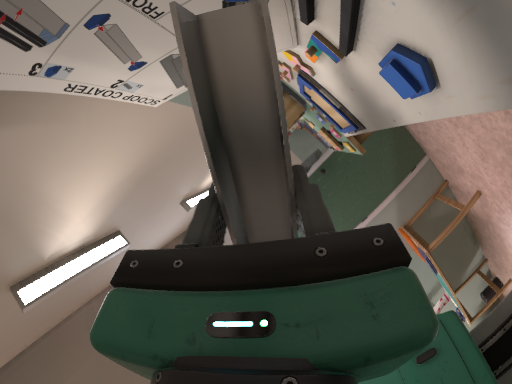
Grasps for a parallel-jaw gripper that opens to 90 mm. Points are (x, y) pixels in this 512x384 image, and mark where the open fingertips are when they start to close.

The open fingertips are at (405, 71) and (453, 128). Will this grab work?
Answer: No

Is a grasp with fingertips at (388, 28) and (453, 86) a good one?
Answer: No

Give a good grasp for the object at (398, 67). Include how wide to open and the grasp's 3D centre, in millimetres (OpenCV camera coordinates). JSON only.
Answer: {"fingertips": [[380, 42], [435, 99]], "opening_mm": 72, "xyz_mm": [138, -109, 147]}

